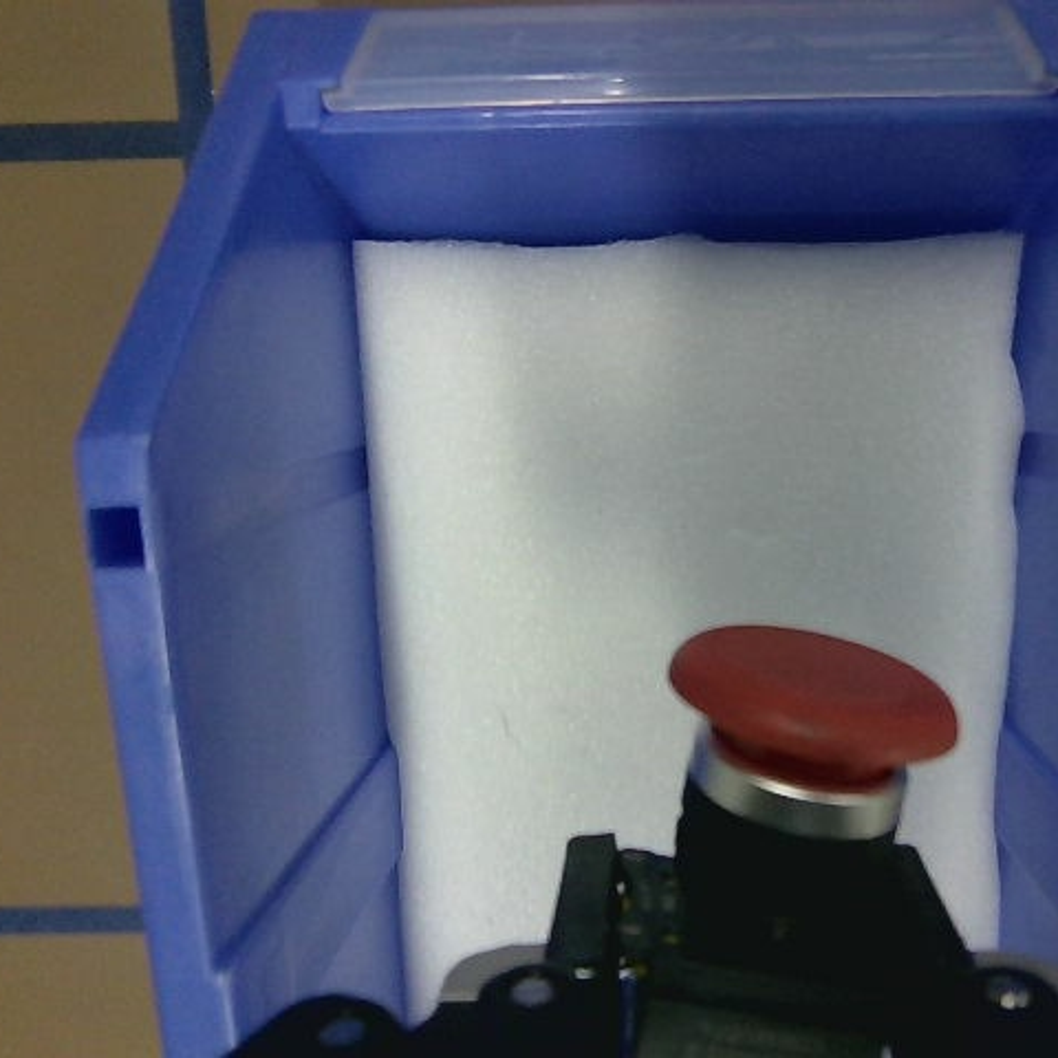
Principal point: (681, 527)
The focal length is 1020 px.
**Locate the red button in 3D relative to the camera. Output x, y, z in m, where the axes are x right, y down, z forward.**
0.017, 0.025, 0.140

